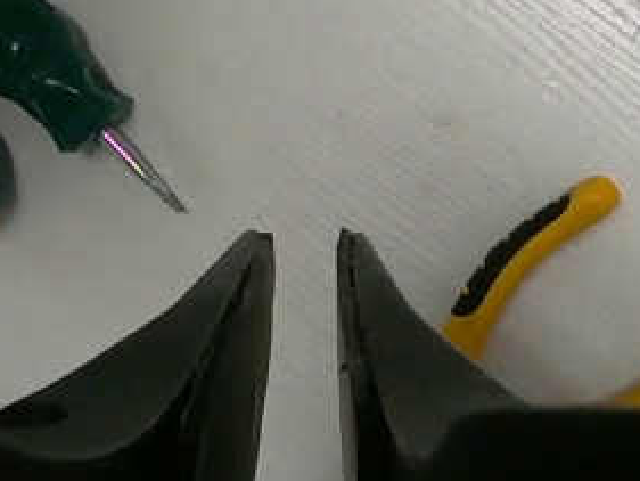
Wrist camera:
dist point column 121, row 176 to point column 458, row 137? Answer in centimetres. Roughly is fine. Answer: 12
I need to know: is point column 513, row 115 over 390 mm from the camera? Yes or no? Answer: No.
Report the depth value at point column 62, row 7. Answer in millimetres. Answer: 307
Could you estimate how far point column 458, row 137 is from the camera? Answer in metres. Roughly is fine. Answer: 0.27
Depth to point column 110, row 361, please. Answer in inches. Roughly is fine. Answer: 4
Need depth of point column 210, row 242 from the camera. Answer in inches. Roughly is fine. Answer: 12
